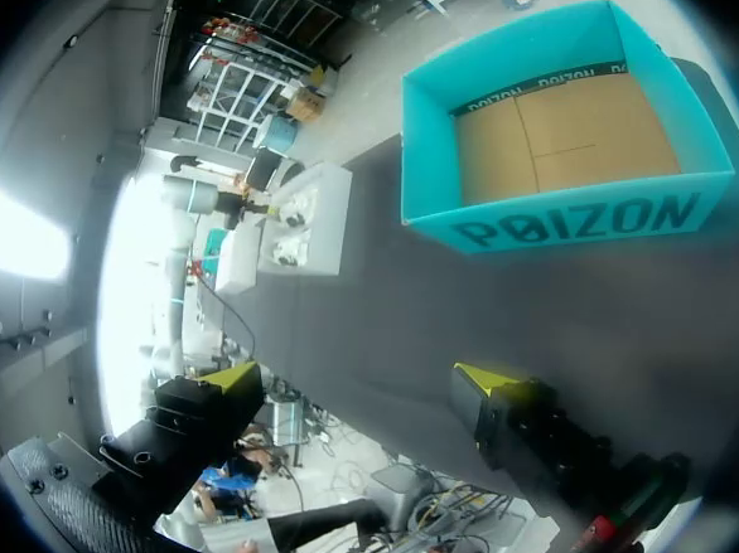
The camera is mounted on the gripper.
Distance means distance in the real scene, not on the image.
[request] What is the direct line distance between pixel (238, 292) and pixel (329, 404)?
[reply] About 1.04 metres.
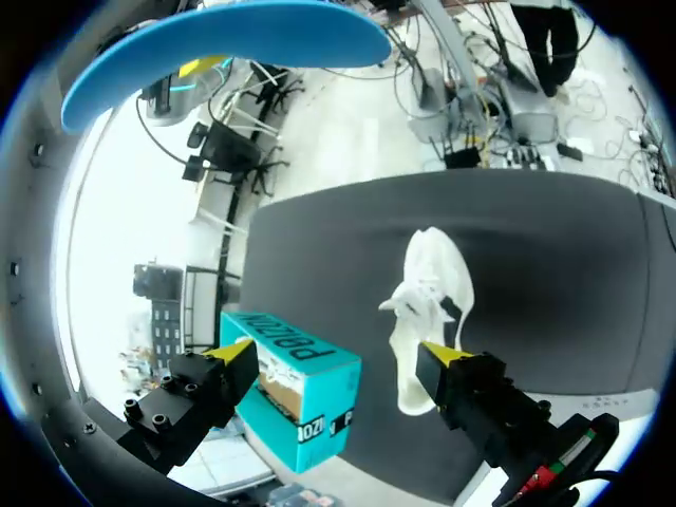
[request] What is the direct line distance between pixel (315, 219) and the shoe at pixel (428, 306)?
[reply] About 0.41 metres.
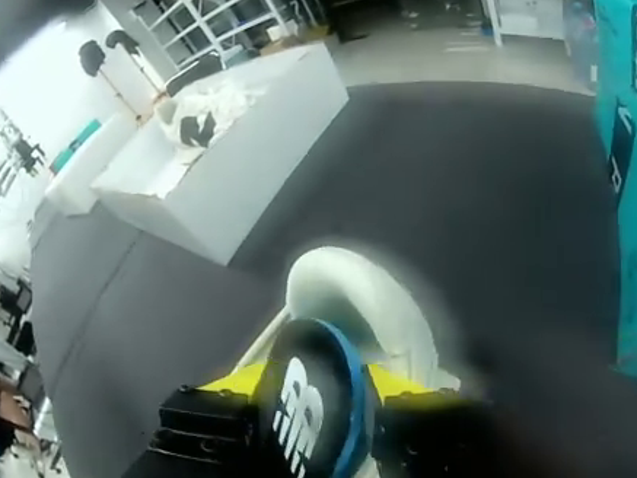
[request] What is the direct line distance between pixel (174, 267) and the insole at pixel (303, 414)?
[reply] About 0.30 metres.
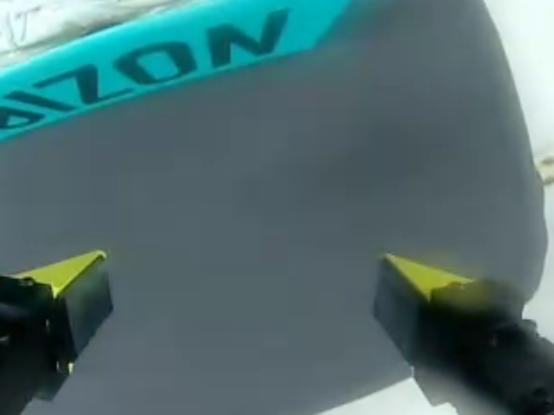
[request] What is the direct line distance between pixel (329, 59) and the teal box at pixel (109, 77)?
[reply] About 0.20 metres.
